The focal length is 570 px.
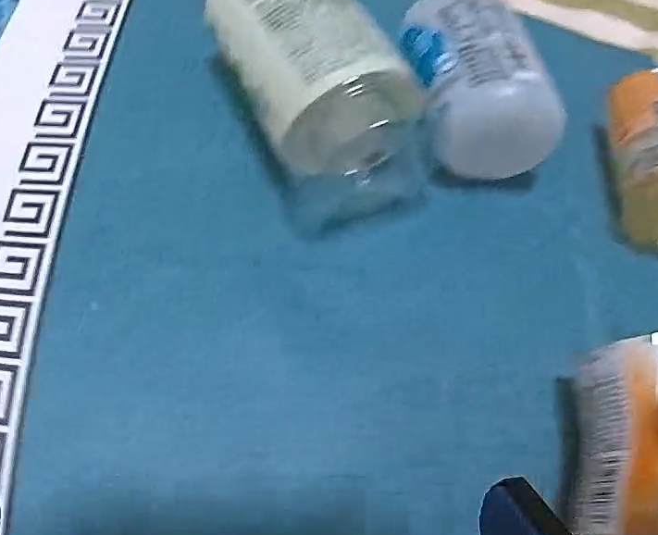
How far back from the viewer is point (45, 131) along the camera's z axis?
0.224 m

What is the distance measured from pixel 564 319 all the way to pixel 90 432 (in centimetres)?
20.1

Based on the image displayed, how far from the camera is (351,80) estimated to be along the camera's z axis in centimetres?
19.1

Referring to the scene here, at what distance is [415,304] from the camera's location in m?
0.227

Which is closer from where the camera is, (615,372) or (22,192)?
(615,372)

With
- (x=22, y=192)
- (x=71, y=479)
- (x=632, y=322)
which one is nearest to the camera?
(x=71, y=479)

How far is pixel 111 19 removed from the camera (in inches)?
10.28

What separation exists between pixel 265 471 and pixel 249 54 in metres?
0.155

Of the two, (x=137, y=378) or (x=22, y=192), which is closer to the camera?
(x=137, y=378)

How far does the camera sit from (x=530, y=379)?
0.737 ft

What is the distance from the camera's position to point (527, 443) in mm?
212

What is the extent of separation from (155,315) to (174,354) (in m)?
0.017

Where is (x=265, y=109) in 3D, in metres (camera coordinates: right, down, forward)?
(-0.023, -0.060, 0.210)

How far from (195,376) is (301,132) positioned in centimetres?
9.4

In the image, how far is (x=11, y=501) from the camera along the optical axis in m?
0.159

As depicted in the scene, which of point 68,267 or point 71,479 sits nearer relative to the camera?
point 71,479

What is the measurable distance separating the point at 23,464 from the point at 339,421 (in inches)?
4.44

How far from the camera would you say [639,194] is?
247 mm

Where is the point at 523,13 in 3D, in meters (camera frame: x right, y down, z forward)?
(0.136, -0.172, 0.346)

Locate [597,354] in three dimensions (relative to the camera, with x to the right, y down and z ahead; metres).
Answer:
(0.103, 0.031, 0.198)

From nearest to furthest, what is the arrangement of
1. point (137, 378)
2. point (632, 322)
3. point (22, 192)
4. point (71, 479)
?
1. point (71, 479)
2. point (137, 378)
3. point (22, 192)
4. point (632, 322)

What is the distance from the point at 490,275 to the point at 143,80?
17.9cm

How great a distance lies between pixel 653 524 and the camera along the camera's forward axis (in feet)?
0.503
